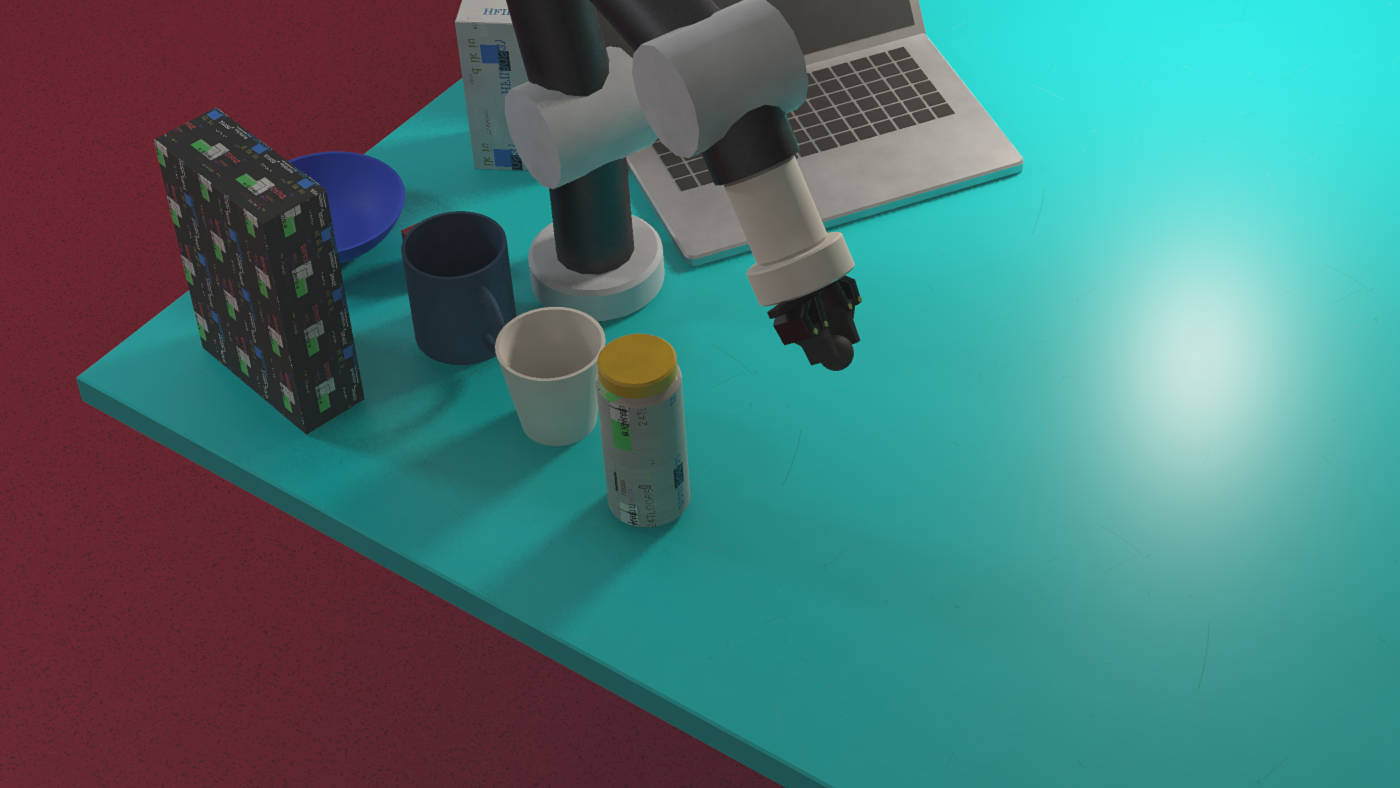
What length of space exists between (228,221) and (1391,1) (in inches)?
44.70

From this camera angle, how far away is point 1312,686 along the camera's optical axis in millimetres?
1957

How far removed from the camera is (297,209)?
2067 millimetres

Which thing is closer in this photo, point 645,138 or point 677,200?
point 645,138

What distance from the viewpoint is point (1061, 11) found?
257.4 cm

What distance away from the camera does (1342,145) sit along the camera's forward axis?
2.41 m

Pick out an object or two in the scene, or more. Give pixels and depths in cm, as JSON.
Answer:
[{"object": "jar", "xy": [643, 430], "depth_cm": 202.8}, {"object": "cup", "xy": [552, 372], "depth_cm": 220.6}]

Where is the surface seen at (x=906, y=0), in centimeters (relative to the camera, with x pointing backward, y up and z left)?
(-252.9, 36.5, -19.1)

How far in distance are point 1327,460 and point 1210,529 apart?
0.12 meters

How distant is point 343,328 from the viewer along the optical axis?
2.17m

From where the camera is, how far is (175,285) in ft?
10.76

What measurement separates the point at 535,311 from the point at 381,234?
0.711ft

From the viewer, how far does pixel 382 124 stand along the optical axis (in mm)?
3491

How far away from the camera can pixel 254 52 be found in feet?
11.88

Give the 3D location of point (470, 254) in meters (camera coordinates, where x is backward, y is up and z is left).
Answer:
(-2.280, 0.117, 0.192)

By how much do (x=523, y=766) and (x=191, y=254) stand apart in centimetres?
74.3

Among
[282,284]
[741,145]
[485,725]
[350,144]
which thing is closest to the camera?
[741,145]

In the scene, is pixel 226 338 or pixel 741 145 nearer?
pixel 741 145
